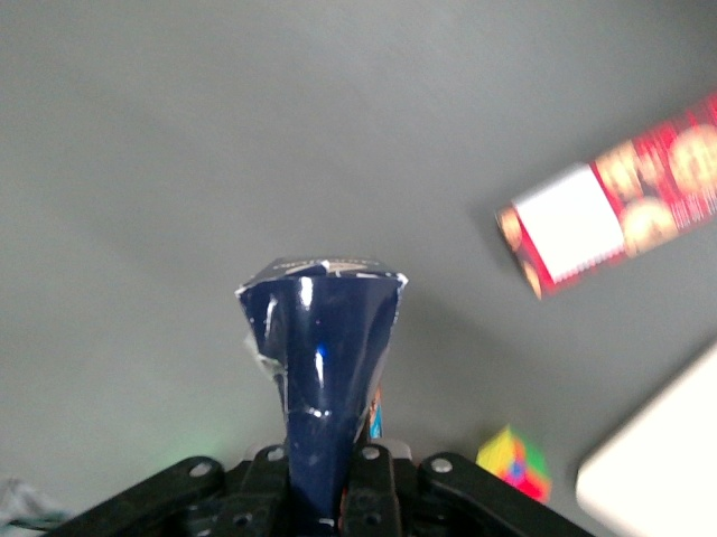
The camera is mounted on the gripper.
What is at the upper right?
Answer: A red package with cookie-like pictures
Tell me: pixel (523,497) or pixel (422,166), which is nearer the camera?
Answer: Pixel (523,497).
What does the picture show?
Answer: A black gripper holds a shiny dark blue package, with a red package, a multicolored cube and a white object nearby.
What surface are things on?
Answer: A plain gray surface
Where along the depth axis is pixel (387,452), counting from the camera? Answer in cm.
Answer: ~11.7 centimeters.
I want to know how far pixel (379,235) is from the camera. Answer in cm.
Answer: ~41.3 centimeters.
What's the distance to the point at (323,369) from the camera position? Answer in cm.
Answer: ~10.4 centimeters.
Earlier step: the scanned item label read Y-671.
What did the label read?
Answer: Y-671
